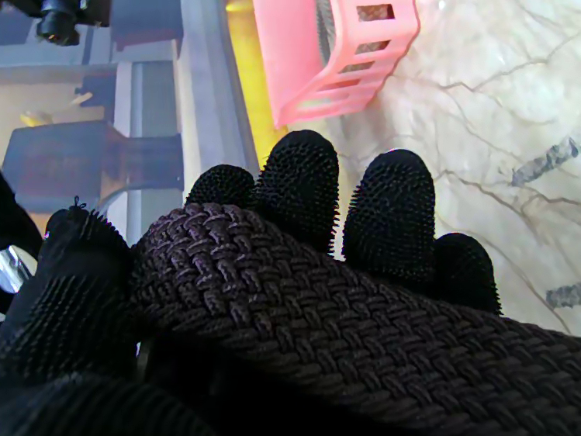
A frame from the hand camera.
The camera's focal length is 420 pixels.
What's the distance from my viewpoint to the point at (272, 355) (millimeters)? 72 mm.
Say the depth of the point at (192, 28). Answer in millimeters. 835 mm.
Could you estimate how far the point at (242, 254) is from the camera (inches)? 3.0 in.
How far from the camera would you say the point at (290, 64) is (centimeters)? 36.1 cm.
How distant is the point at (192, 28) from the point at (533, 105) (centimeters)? 77.9 cm.
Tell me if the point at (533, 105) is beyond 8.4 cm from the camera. Yes.
